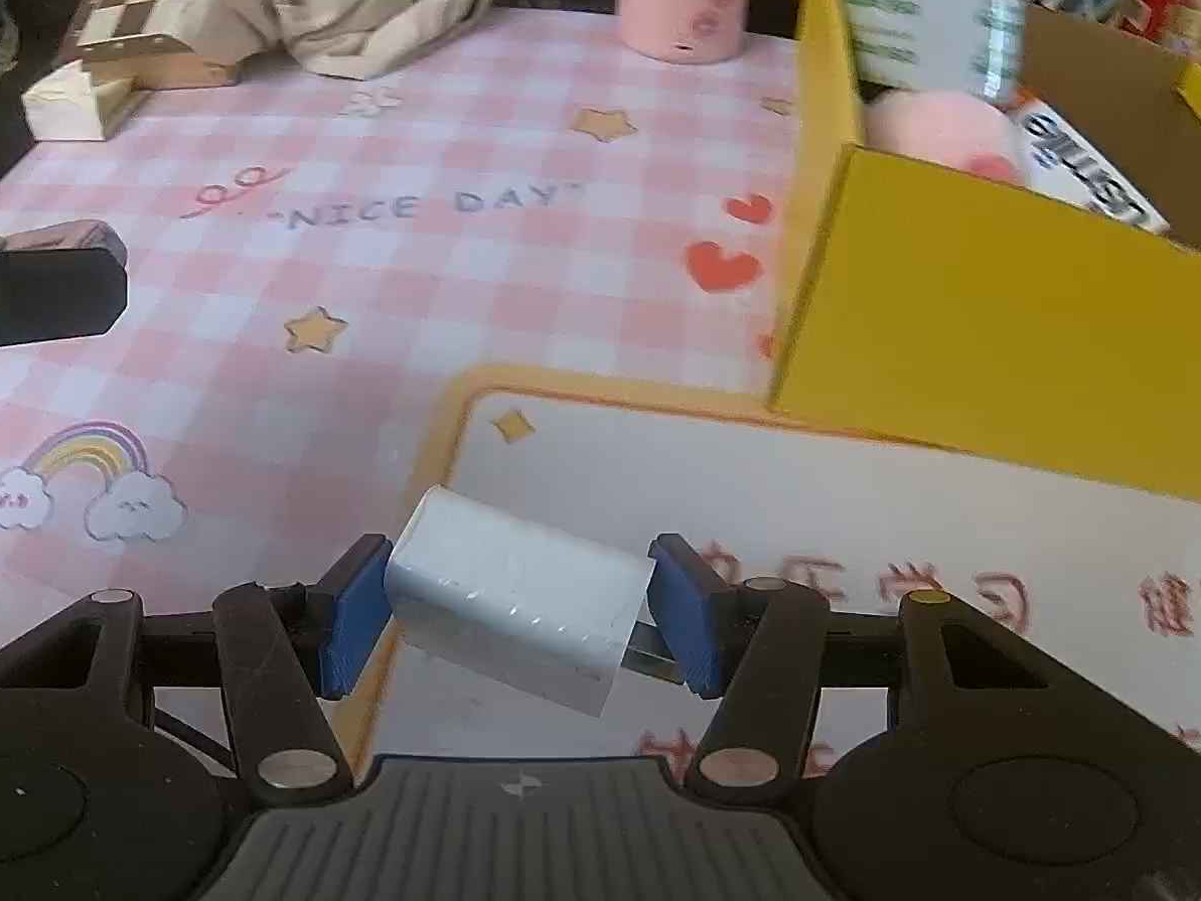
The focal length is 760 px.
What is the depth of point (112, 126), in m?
0.445
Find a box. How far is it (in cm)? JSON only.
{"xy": [963, 312], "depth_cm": 21.0}
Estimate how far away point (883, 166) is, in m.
0.184
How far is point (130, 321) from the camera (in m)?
0.327
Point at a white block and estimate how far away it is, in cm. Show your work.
Location: (533, 607)
Endpoints: (391, 559), (629, 640)
Apparent size = sqrt((629 - 391)^2 + (640 - 559)^2) = 251 px
Real size ≈ 4.2 cm
Distance from the camera = focal length * real size / apparent size = 760 * 4.2 / 251 = 12.7 cm
